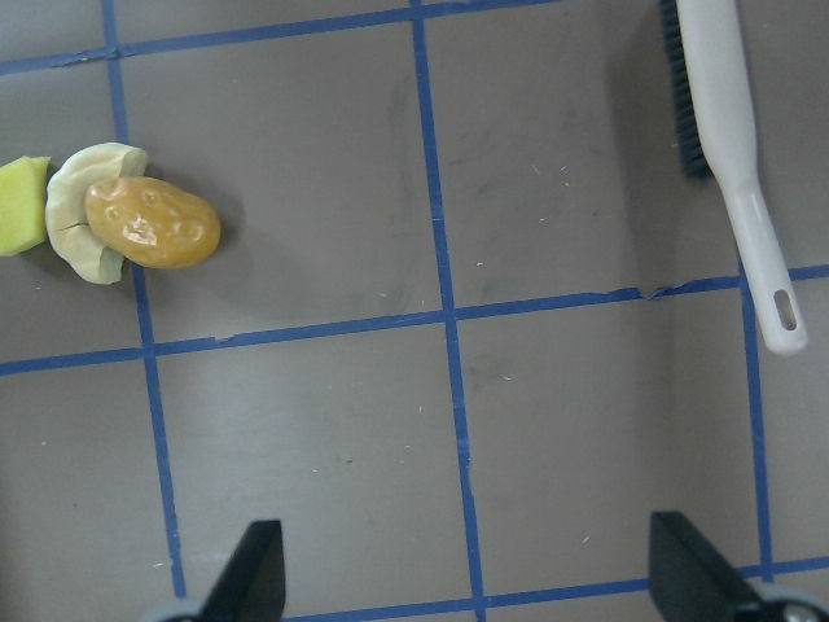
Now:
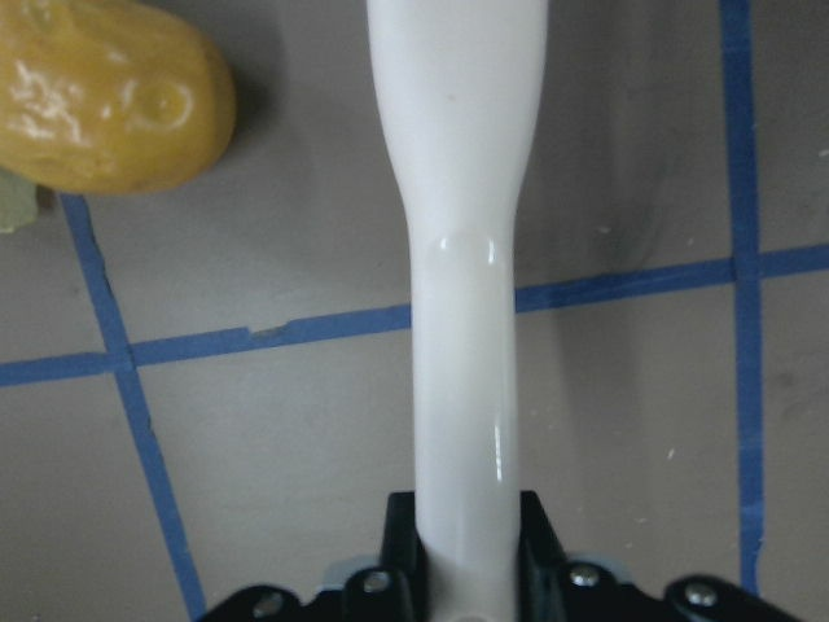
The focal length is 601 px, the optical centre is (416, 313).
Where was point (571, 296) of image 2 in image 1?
[369, 327]
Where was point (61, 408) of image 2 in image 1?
[114, 376]
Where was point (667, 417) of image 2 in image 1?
[417, 390]
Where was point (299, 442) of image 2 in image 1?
[234, 398]
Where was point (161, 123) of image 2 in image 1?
[188, 239]
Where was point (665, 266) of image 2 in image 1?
[411, 314]
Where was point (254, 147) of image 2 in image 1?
[226, 252]
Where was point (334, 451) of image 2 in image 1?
[252, 404]
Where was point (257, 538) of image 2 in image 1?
[207, 453]
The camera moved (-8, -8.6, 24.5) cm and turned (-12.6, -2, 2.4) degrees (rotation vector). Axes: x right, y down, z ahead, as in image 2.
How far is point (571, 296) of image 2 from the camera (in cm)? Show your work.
Match in image 1: (369, 327)
Lens distortion: small
With the camera's turn undone = (369, 327) rotated by (12.6, 2, -2.4) degrees = (387, 195)
Parallax in x = 387 - 571 = -184 px
Pixels from centre = 387 - 416 = -29 px
Depth = (focal length * move right - pixels from centre * move ahead) / parallax = (601 * (-8) - (-29) * 24.5) / (-184) = (-4808 - (-710.5)) / (-184) = -4097.5 / (-184) = 22.3 cm
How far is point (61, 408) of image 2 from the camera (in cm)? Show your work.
Match in image 1: (114, 376)
Lens distortion: small
With the camera's turn undone = (114, 376) rotated by (12.6, 2, -2.4) degrees = (140, 255)
Parallax in y = 255 - 408 = -153 px
Pixels from centre = 255 - 313 = -58 px
Depth = (focal length * move down - pixels from centre * move ahead) / parallax = (601 * (-8.6) - (-58) * 24.5) / (-153) = (-5168.6 - (-1421)) / (-153) = -3747.6 / (-153) = 24.5 cm
